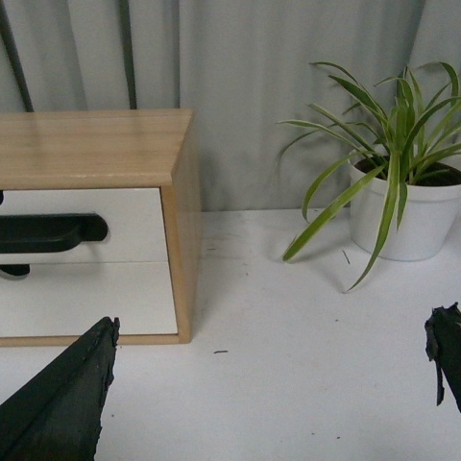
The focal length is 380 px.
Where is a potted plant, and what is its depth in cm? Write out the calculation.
Position in the image: (405, 157)
Edge pixels: (406, 67), (406, 259)
Size in pixels = 259 − 67 = 192 px
Physical size ≈ 28.8 cm
Depth = focal length × physical size / size in pixels = 380 × 28.8 / 192 = 57.0 cm
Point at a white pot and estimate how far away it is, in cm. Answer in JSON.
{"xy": [433, 206], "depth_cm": 50.9}
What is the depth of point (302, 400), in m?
0.37
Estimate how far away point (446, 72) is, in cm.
56.5
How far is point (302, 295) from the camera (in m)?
0.51
